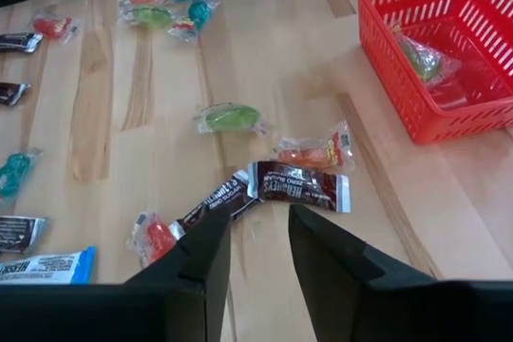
<question>Quick one: lateral offset from the jaws to the dark brown mini bar at pixel <300, 185>?
1: left: 1.3 in
2: right: 1.3 in</question>
<answer>2</answer>
<question>how much left or right till im lined up with the red basket at pixel <468, 70>
1: right: 7.0 in
2: left: 7.0 in</question>
<answer>1</answer>
<question>Moving forward 1.7 in along where it's aimed, does the hand stay short of the dark brown mini bar at pixel <300, 185>?
1: Yes
2: No</question>
<answer>1</answer>
<question>How far away along the pointing direction is the red basket at pixel <468, 70> from the gripper fingertips?
1: 6.7 in
2: 2.7 in
3: 10.5 in
4: 4.3 in</question>
<answer>1</answer>
<question>Give the vertical distance between the gripper's pointing direction and the red basket at pixel <468, 70> in the hand-mounted camera view.
1: up: 1.7 in
2: down: 1.7 in</question>
<answer>1</answer>
